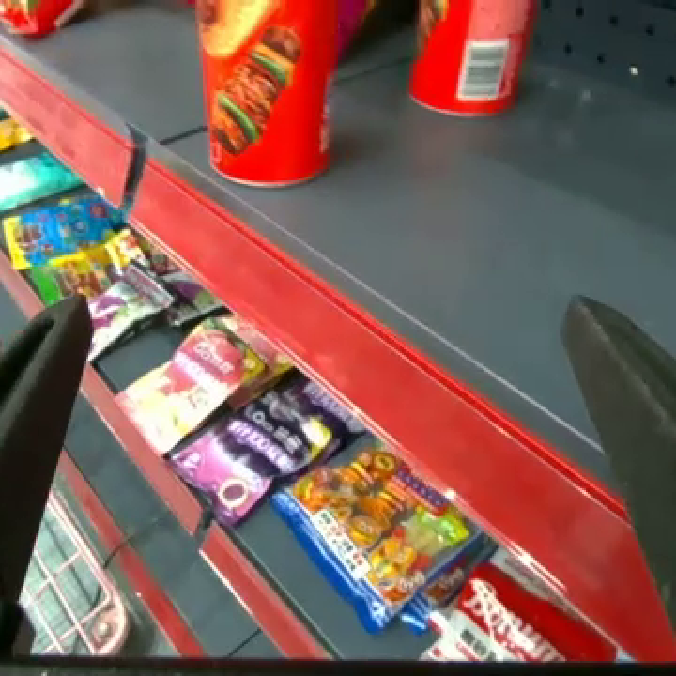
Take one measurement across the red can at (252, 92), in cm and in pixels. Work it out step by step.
Physical size ≈ 5.5 cm
Endpoints: (205, 92), (325, 92)
Apparent size = 325 - 205 = 120 px
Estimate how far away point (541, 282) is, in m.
0.264
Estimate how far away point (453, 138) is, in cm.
36.0
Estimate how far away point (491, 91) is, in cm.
36.4
